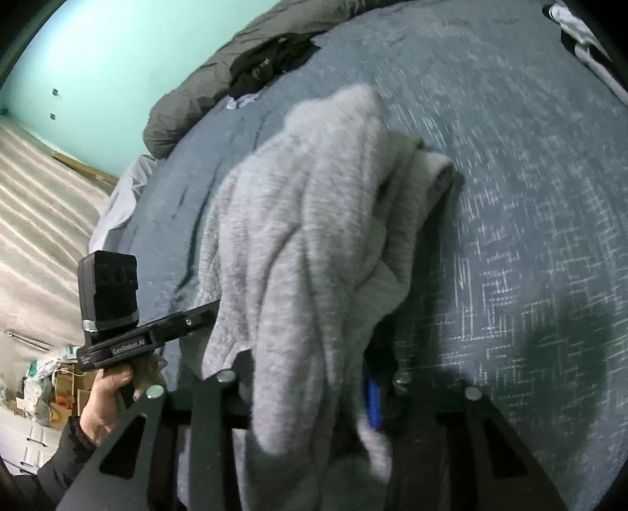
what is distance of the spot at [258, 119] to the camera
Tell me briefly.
0.424 m from the camera.
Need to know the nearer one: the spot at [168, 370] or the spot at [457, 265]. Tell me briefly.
The spot at [457, 265] is closer.
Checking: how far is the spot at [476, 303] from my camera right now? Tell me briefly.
I'd say 0.110 m.
